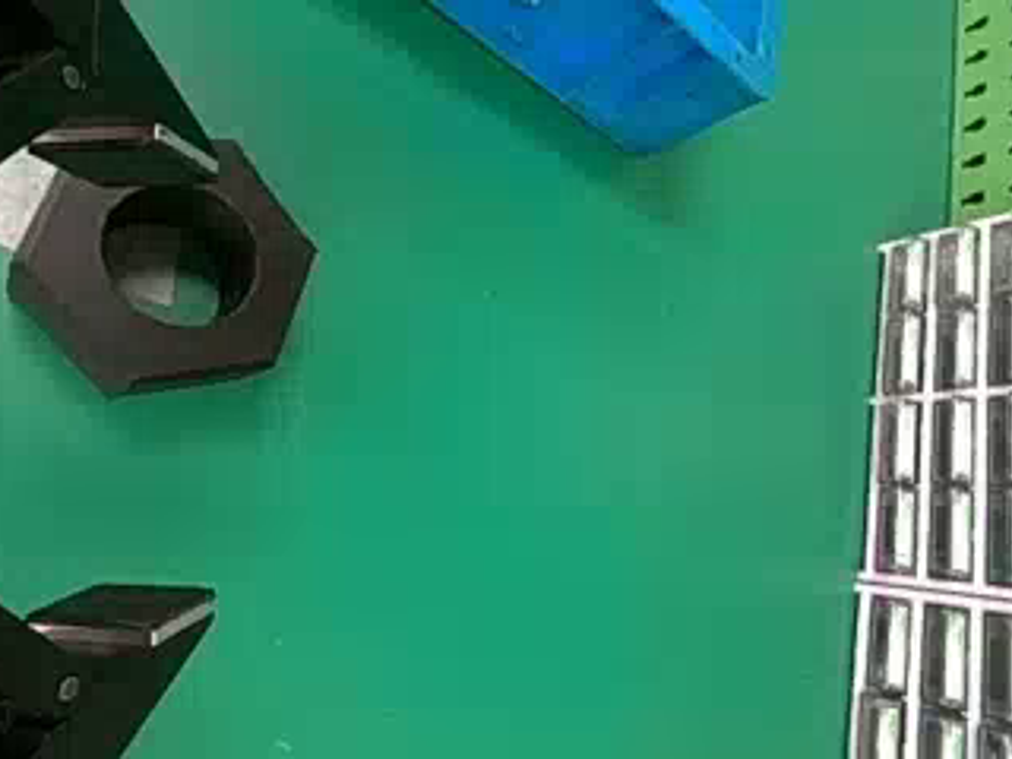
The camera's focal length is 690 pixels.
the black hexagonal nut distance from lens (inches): 8.4
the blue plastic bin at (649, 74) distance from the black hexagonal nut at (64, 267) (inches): 11.9
